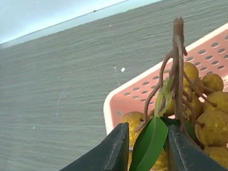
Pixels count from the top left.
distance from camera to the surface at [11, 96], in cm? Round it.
About 69cm
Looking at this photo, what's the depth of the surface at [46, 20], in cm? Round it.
About 64cm
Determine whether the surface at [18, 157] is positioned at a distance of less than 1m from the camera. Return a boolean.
True
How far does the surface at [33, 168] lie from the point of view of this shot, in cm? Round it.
About 55cm
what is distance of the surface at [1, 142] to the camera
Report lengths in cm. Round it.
About 68cm
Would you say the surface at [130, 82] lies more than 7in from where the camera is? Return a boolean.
True
